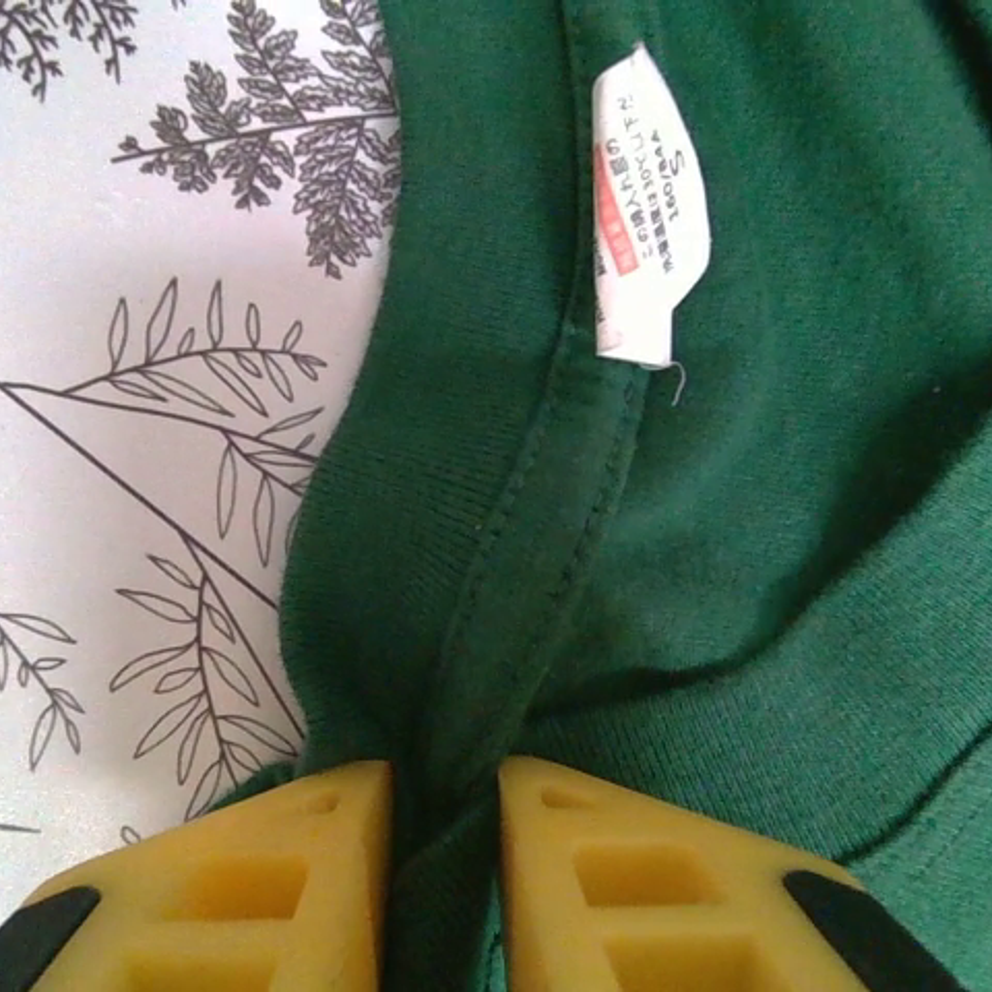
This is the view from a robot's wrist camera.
Prompt: How long is the white label at (643, 207), measured along its longest visible side, in centimeters? Digits only.
Response: 3.3

Prompt: What's the 3D distance the neckline at (470, 621) to the white label at (643, 207), in centimeters? Digits only.
Response: 4.7

Prompt: Camera-to-neckline at (470, 621) range, in centimeters? Digits only.
Response: 8.6

